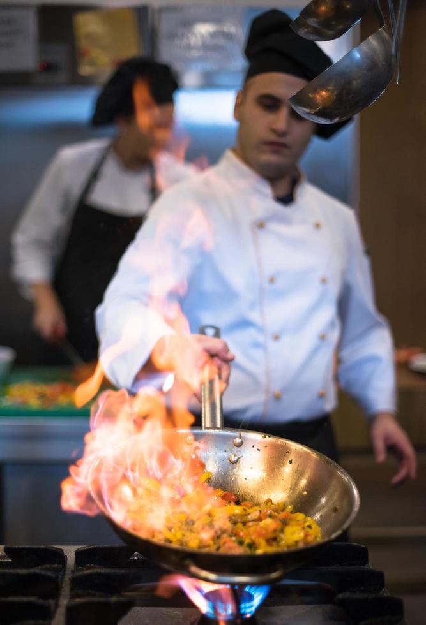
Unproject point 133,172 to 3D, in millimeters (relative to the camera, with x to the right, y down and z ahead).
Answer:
(-293, -518, 2449)

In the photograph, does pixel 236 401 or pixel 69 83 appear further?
pixel 69 83

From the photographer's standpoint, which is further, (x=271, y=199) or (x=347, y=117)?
(x=271, y=199)

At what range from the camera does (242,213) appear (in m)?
1.62

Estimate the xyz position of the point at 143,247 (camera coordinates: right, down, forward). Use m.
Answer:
(-0.16, -0.15, 1.52)

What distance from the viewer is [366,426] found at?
255cm

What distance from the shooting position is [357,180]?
2900 mm

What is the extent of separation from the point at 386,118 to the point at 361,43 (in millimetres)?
2081

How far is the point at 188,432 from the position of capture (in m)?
1.10

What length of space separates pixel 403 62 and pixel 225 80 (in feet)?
3.23

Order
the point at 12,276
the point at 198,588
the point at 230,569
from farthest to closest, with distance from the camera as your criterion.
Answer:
the point at 12,276 → the point at 198,588 → the point at 230,569

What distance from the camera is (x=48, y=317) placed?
2.39 meters

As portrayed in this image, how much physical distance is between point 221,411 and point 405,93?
89.3 inches

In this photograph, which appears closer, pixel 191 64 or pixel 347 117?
pixel 347 117

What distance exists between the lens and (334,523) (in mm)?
944

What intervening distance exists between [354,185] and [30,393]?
1.48 metres

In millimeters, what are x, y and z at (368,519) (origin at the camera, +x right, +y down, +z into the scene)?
(604, 807, 2578)

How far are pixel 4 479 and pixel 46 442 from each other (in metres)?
0.21

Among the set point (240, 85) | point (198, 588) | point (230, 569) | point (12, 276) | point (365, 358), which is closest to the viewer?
point (230, 569)

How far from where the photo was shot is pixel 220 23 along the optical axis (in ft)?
7.68

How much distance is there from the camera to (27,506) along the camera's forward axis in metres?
2.12

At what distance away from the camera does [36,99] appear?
2.56 metres

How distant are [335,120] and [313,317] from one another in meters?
0.69
